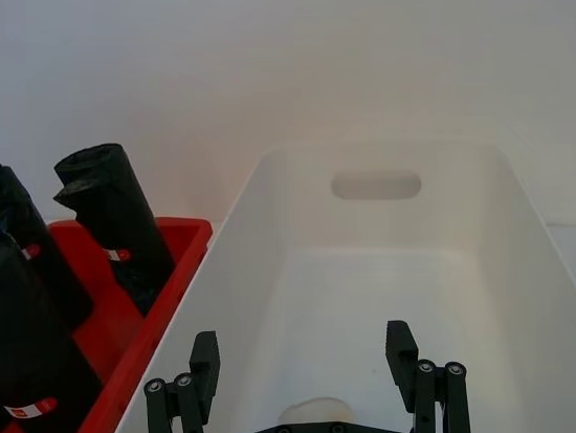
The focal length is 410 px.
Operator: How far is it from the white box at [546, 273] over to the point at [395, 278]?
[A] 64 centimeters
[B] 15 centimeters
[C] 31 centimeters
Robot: [B] 15 centimeters
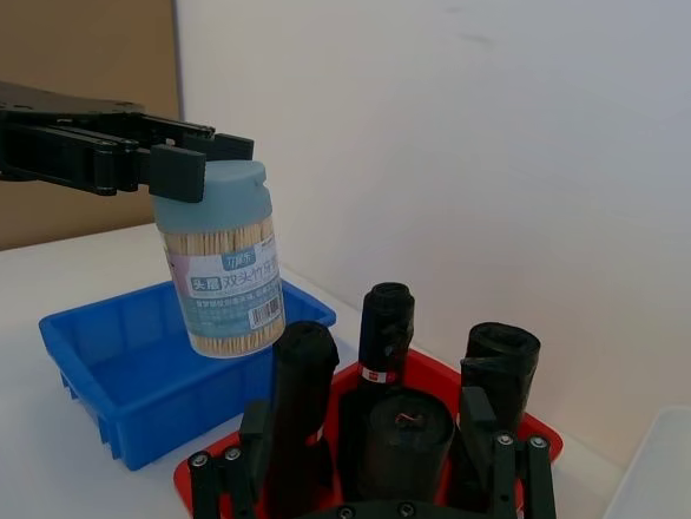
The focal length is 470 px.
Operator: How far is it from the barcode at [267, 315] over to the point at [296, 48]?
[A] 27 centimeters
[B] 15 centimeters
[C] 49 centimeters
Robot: [C] 49 centimeters
